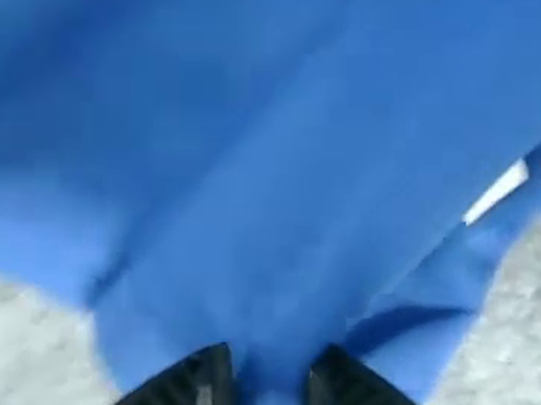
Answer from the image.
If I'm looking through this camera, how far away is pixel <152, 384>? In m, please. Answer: Depth: 0.113 m.
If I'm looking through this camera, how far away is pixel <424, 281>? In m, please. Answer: Depth: 0.152 m.
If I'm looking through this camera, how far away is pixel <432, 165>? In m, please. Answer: Depth: 0.141 m.
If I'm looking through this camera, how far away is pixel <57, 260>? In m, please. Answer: Depth: 0.157 m.
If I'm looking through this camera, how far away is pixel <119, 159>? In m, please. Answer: Depth: 0.150 m.
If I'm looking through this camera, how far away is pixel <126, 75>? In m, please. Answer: Depth: 0.144 m.
